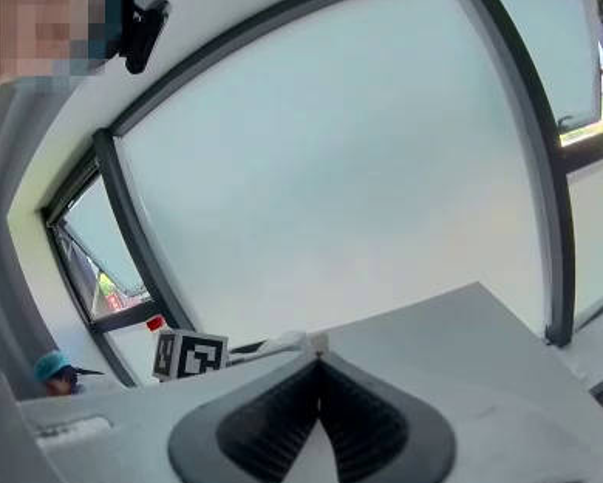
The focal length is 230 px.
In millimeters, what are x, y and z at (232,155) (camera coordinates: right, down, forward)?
(-267, -328, 857)

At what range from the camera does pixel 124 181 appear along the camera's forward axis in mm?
936

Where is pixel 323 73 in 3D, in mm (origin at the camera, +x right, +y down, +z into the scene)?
(70, -588, 710)

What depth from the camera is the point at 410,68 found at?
63.9 cm

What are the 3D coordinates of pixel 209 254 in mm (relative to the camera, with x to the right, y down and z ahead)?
(-400, 58, 990)

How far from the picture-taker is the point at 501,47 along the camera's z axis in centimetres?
47.3

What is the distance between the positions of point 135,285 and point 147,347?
42.3 cm

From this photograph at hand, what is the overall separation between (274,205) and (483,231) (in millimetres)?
789

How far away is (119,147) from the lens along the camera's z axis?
0.932 m

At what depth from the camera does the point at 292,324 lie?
985 millimetres

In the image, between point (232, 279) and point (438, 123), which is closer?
point (438, 123)

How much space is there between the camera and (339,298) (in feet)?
2.979

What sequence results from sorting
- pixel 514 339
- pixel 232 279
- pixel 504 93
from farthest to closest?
pixel 232 279
pixel 504 93
pixel 514 339

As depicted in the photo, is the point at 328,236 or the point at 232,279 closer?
the point at 328,236

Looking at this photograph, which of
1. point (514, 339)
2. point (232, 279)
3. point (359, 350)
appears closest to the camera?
point (514, 339)

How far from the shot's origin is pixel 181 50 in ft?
2.179

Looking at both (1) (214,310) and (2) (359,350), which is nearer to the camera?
(2) (359,350)

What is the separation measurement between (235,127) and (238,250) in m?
0.481

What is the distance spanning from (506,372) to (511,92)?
0.881 m

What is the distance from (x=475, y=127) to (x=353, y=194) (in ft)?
1.648

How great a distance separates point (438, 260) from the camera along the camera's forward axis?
30.88 inches

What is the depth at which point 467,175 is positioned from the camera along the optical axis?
68.5 cm

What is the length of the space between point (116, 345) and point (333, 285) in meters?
1.532
